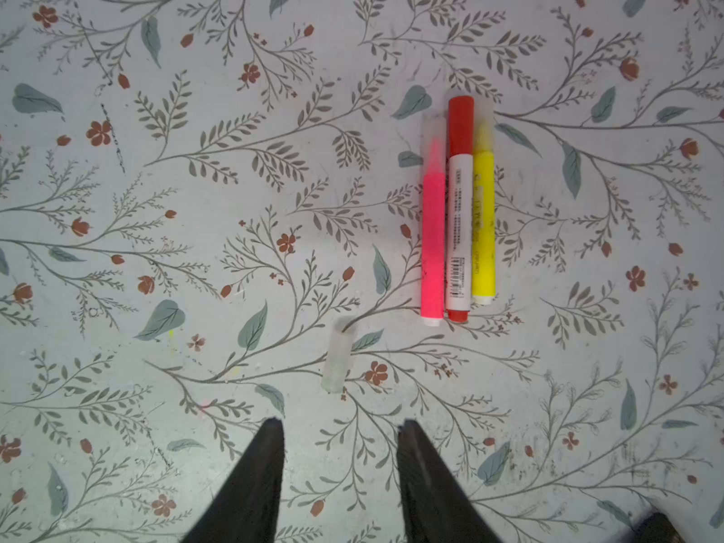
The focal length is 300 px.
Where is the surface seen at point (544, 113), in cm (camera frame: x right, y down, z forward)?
(13.6, -11.1, 23.5)

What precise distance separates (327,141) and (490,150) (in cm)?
11.4

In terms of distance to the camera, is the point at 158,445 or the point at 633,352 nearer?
the point at 158,445

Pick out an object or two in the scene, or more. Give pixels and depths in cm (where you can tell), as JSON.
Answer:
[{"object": "clear pen cap", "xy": [336, 360]}, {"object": "pink pen", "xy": [433, 235], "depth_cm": 21.0}]

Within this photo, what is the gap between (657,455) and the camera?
24.7 cm

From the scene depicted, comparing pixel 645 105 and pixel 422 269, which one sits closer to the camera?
pixel 422 269

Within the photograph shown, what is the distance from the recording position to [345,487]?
0.213 metres

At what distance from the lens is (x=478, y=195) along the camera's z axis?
0.215 m

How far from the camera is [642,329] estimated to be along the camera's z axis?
24.6cm

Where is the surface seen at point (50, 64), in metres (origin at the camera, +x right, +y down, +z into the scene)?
(-0.209, -0.129, 0.185)

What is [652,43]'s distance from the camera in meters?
0.248

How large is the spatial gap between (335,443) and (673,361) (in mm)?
262

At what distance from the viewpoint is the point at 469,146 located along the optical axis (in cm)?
21.1

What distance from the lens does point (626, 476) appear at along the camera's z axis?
0.797ft

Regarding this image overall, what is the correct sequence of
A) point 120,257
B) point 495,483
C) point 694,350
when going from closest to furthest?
point 120,257 < point 495,483 < point 694,350

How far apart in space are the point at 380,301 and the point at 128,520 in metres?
0.215

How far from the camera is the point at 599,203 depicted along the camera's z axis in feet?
0.791

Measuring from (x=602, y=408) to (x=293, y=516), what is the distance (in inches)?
9.29
